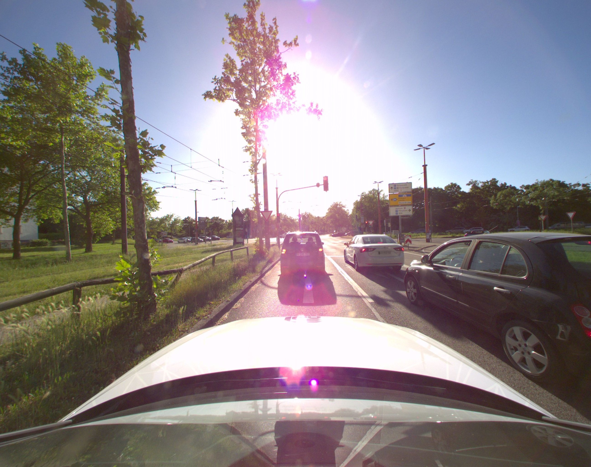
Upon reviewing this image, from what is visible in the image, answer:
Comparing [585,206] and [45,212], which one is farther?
[585,206]

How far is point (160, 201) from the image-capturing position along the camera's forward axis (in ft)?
103

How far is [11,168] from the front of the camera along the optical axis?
22.1 m

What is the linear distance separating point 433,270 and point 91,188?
110ft

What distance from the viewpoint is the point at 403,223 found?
7135 cm

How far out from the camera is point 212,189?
22733mm

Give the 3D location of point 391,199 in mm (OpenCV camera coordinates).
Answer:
(9228, -3217, 22249)

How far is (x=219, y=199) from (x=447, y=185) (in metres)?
71.5

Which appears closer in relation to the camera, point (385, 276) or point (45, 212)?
point (385, 276)

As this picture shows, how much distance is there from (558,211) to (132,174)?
8102 centimetres

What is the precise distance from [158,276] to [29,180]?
1250 inches

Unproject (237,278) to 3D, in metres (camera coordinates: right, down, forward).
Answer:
(-1.96, 1.45, 6.98)

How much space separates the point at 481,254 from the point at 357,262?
216 inches

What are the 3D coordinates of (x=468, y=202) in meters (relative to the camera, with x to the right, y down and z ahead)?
(47.20, -8.18, 61.76)

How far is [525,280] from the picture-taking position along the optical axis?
2.43 meters

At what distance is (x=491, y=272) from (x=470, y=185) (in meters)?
76.9

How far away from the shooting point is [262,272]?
8215mm

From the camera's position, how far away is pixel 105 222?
32038 millimetres

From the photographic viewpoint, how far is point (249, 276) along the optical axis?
24.0ft

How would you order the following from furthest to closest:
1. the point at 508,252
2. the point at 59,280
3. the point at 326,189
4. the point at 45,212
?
the point at 45,212
the point at 326,189
the point at 59,280
the point at 508,252

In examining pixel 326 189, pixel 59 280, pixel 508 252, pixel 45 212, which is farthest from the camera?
pixel 45 212

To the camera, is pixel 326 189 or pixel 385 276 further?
pixel 326 189

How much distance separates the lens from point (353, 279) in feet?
23.8
